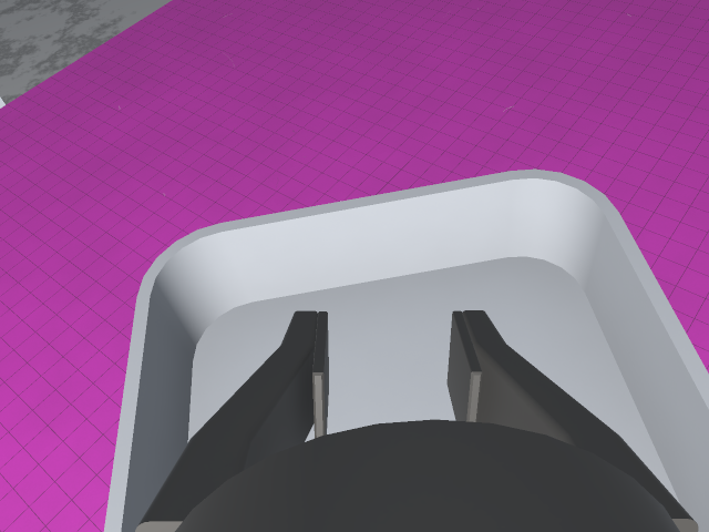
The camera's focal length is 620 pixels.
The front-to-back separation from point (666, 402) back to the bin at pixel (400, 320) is 75 millimetres.
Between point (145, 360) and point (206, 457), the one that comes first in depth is point (206, 457).
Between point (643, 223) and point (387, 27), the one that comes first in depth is point (643, 223).
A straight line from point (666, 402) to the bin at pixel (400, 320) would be 126 millimetres long.
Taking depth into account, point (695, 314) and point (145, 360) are 254 millimetres apart.
